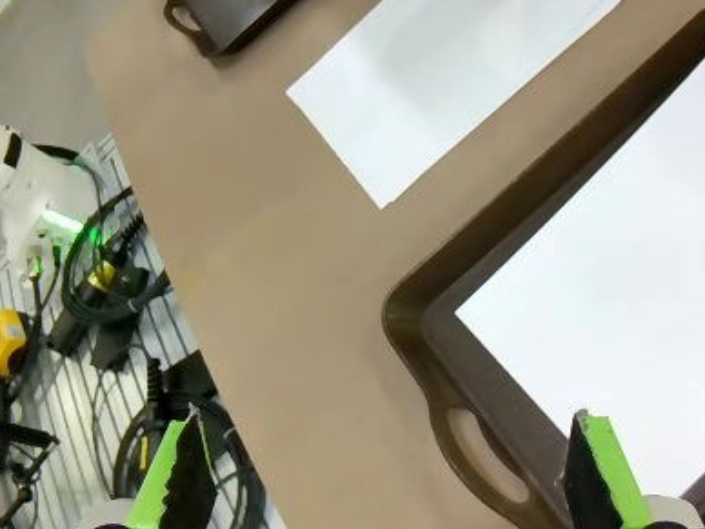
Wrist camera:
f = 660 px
**Estimate the distance between the camera and the point at (197, 268).
A) 65.9 centimetres B) 126.9 centimetres**
A

**How far off is the point at (458, 242) from whoever took this picture?
A) 97.1 centimetres B) 377.6 centimetres C) 49.2 centimetres D) 191.5 centimetres**
C

**What's the distance to the point at (31, 51) from the camera position?
A) 322.7 centimetres B) 147.7 centimetres C) 67.6 centimetres D) 30.9 centimetres**
A

**Which is at a greater distance from the camera, the point at (506, 329) or the point at (102, 160)?
A) the point at (102, 160) B) the point at (506, 329)**
A

